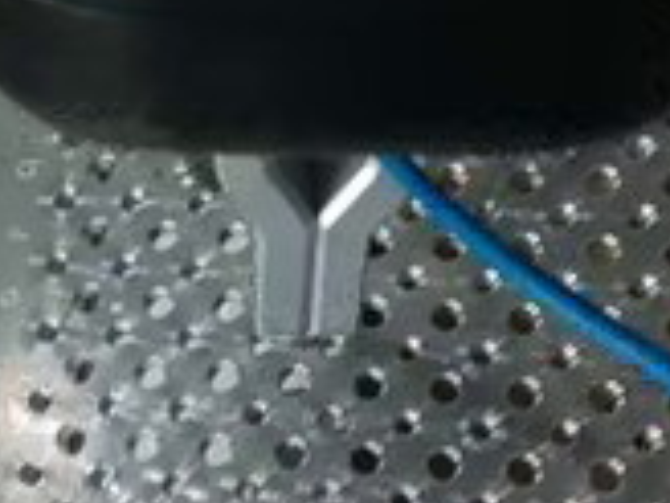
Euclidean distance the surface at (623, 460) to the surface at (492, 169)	0.08 m
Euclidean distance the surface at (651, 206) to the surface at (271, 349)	0.11 m
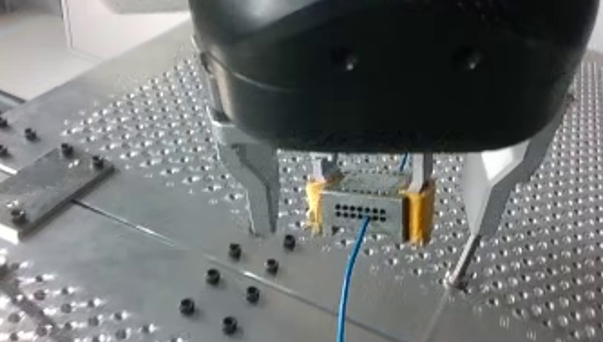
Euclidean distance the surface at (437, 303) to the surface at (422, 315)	0.02 m
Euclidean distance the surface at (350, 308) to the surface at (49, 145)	0.29 m
